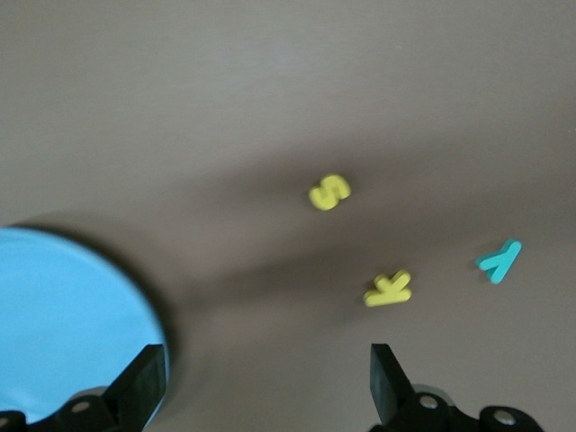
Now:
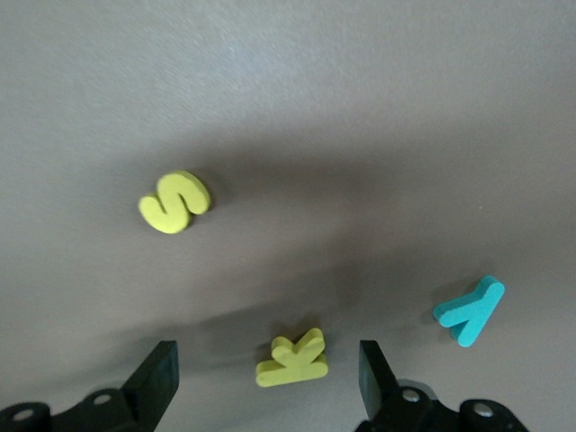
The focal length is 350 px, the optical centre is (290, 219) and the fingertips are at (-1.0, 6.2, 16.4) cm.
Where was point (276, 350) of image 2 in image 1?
[378, 282]
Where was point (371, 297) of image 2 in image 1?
[438, 250]
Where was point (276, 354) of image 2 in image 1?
[378, 284]
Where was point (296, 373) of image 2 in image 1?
[390, 297]
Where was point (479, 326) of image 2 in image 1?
[504, 270]
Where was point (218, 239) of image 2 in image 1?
[351, 214]
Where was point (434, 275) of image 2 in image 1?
[477, 237]
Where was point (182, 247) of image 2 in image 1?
[331, 219]
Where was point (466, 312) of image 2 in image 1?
[497, 260]
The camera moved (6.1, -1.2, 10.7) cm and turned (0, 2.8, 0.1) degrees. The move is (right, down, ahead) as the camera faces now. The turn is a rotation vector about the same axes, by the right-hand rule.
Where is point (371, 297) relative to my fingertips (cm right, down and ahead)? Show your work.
Same point in image 1: (438, 250)
Lens distortion: small
With the camera's turn undone = (438, 250) rotated by (0, -2.8, -0.1) degrees = (418, 249)
Disparity in y = 249 - 297 = -48 px
Pixels from centre = 249 - 219 = 30 px
Depth = (focal length · move down - pixels from centre · move ahead) / disparity = (350 · (-1.2) - 30 · 10.7) / (-48) = (-420 - 321) / (-48) = -741 / (-48) = 15.4 cm
Right of the camera = (x - centre x) · depth / focal length = (371 - 290) · 15.4 / 350 = 3.6 cm
Down from the camera = (y - centre y) · depth / focal length = (297 - 219) · 15.4 / 350 = 3.4 cm
Offset = (right, down, depth) - fingertips = (3.6, 3.4, 15.4) - (-1.0, 6.2, 16.4) = (4.6, -2.8, -1.0) cm
If I closed now, would that point be between the fingertips? no
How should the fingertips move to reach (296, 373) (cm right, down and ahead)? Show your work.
Same point in image 1: (390, 297)
Lens distortion: small
With the camera's turn undone = (390, 297) rotated by (0, -2.8, -0.1) degrees = (372, 296)
Disparity in y = 296 - 373 = -77 px
Pixels from centre = 296 - 219 = 77 px
Depth = (focal length · move down - pixels from centre · move ahead) / disparity = (350 · (-1.2) - 77 · 10.7) / (-77) = (-420 - 823.9) / (-77) = -1243.9 / (-77) = 16.2 cm
Right of the camera = (x - centre x) · depth / focal length = (296 - 290) · 16.2 / 350 = 0.3 cm
Down from the camera = (y - centre y) · depth / focal length = (373 - 219) · 16.2 / 350 = 7.1 cm
Offset = (right, down, depth) - fingertips = (0.3, 7.1, 16.2) - (-1.0, 6.2, 16.4) = (1.3, 0.9, -0.2) cm
If I closed now, would that point be between the fingertips? yes
